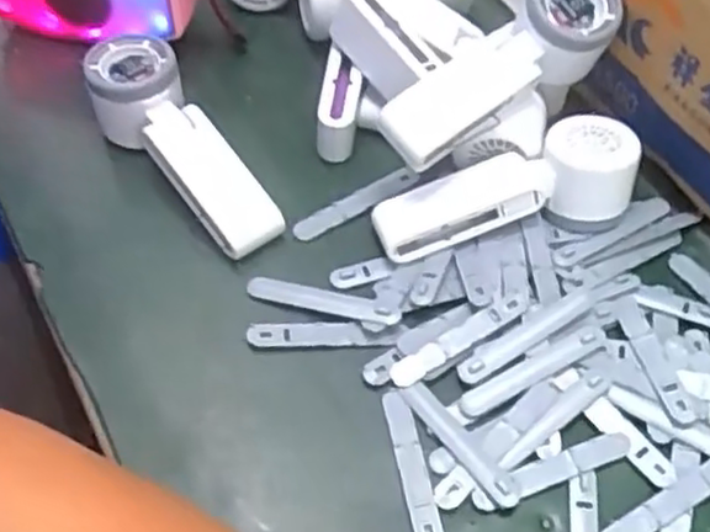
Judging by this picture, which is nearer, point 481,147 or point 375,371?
point 375,371

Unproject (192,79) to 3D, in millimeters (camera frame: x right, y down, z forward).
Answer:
(-117, -133, 632)

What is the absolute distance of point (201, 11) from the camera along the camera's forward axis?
631 mm

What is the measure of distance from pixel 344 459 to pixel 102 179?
0.830 feet

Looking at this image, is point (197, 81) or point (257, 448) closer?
point (257, 448)

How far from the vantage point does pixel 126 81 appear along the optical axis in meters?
0.55

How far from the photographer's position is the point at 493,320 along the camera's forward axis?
0.51m

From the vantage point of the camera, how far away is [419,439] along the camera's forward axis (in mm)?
474

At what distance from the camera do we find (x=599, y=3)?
53.9 centimetres

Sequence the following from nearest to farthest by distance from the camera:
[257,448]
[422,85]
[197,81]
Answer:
[257,448] < [422,85] < [197,81]

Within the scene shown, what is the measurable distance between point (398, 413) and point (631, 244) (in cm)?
19.5

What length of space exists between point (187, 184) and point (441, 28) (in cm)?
21.1

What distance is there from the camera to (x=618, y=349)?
506 mm

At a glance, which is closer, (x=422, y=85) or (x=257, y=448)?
(x=257, y=448)

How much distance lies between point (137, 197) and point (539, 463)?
30.1cm

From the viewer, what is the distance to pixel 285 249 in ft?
1.80

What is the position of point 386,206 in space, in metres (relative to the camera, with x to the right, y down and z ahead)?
(0.020, -0.037, 0.548)

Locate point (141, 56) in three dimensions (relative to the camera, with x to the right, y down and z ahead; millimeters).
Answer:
(-137, -134, 565)

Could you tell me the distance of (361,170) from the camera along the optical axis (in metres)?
0.59

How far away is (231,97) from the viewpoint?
2.057 feet

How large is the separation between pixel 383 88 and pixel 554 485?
0.28 m

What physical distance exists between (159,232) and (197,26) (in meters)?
0.18

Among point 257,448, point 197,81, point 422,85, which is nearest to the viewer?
point 257,448
